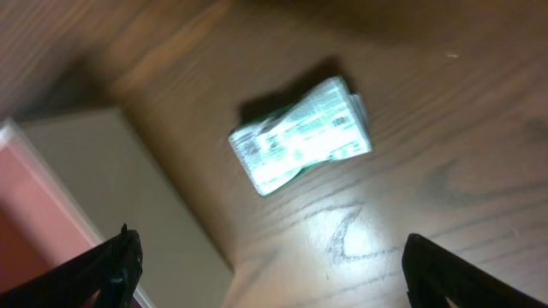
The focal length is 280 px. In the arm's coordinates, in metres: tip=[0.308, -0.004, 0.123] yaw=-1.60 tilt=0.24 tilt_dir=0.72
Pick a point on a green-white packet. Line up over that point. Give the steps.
Green-white packet: pixel (317, 135)
Where the gripper would land: (296, 166)
Offset right in the image ≈ 0.013 m
Offset up in the image ≈ 0.022 m
Image right, in the arm's axes = (cos(yaw), sin(yaw)) = (cos(-1.60), sin(-1.60)) = (-0.029, -1.000)
Image up, in the arm's axes = (-sin(yaw), cos(yaw)) = (1.000, -0.029)
Move = offset right * image right + offset up * image up = 0.013 * (-0.029, -1.000) + 0.022 * (1.000, -0.029) = (0.022, -0.014) m
Goal = tip + move = (0.308, -0.004) + (0.022, -0.014) = (0.330, -0.018) m
Length of the move = sqrt(0.022^2 + (-0.014)^2) = 0.026 m
Lined up before the move (within 0.02 m)? 0.026 >= 0.02, so no
